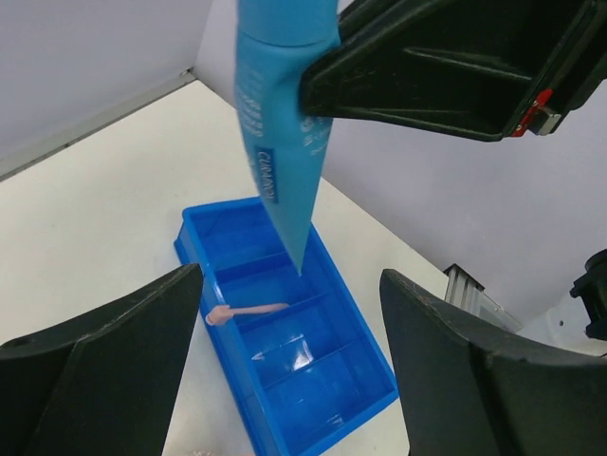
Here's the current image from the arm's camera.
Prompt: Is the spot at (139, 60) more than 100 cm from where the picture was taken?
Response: no

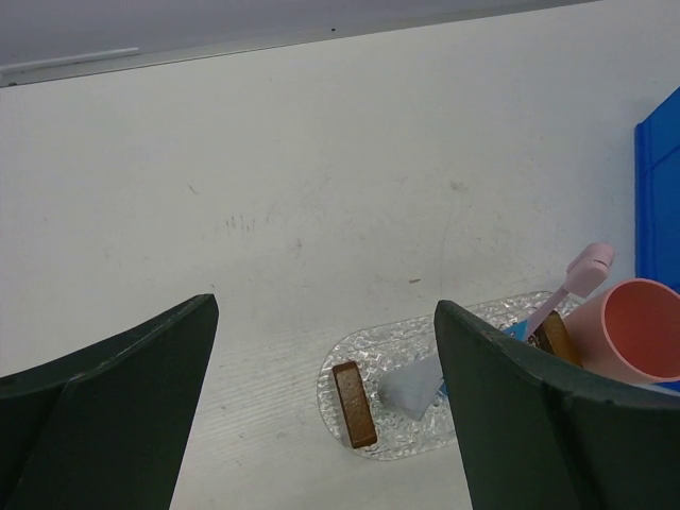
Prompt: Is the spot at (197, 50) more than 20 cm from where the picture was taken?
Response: yes

